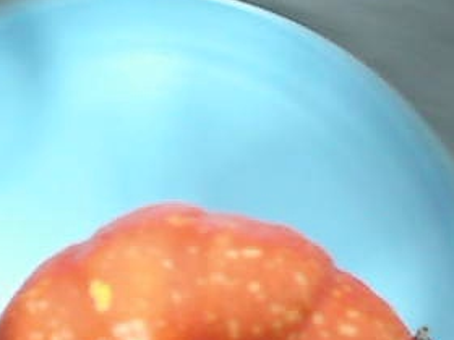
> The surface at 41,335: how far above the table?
12.3cm
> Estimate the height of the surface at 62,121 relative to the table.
0.0cm
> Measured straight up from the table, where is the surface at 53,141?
0.0cm
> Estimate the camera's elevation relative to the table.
23.6cm
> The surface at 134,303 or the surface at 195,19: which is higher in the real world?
the surface at 134,303
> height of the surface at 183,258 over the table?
12.0cm
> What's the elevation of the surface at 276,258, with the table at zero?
11.9cm
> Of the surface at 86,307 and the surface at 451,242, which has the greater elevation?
the surface at 86,307
